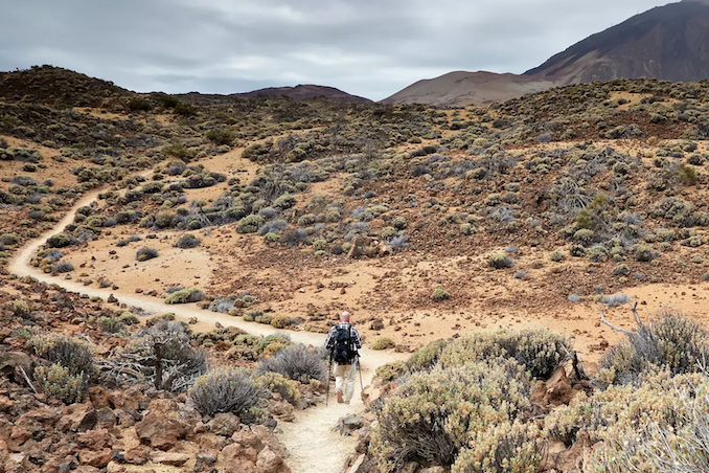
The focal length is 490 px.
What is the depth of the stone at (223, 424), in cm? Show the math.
Edge pixels: (208, 424), (239, 424)
True span ≈ 36.4 cm
Span in pixels = 239 - 208 = 31 px
Distance from the camera = focal length × true span / span in pixels = 490 × 36.4 / 31 = 575.4 cm
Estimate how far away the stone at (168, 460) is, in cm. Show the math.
Edge pixels: (151, 456), (189, 458)
True span ≈ 36.4 cm
Span in pixels = √((189 - 151)² + (458 - 456)²) = 38 px
Distance from the camera = focal length × true span / span in pixels = 490 × 36.4 / 38 = 469.4 cm
